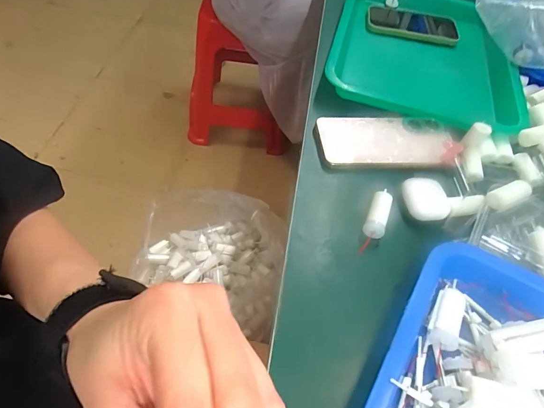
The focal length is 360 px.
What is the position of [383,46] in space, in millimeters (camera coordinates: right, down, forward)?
(180, -256, 583)

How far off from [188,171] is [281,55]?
55.8 centimetres

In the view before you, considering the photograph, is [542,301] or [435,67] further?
[435,67]

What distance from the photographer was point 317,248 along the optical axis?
354 millimetres

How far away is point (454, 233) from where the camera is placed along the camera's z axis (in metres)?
0.374

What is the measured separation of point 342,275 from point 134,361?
0.801 ft

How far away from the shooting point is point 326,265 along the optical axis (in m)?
0.348

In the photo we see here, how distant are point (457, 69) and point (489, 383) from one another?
470 mm

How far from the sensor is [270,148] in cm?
137.4

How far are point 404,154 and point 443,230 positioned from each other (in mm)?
104

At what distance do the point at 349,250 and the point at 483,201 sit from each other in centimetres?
15.0

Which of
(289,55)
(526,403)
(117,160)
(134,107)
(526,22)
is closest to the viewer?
(526,403)

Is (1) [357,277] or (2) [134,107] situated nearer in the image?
(1) [357,277]

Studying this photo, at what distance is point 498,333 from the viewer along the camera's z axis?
0.948 feet

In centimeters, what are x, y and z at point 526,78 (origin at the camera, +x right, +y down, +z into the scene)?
(36.8, -18.2, 53.0)

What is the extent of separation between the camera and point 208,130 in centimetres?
132.8

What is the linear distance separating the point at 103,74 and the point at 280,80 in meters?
0.884

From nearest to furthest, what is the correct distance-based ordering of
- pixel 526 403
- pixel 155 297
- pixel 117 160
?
pixel 155 297
pixel 526 403
pixel 117 160

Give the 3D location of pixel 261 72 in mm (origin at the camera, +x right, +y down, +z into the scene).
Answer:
(-32, -398, 1073)

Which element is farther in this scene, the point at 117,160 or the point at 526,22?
the point at 117,160

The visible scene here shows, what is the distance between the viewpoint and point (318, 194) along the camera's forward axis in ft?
1.313

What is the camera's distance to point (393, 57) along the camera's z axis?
0.582m

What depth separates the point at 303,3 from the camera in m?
0.877
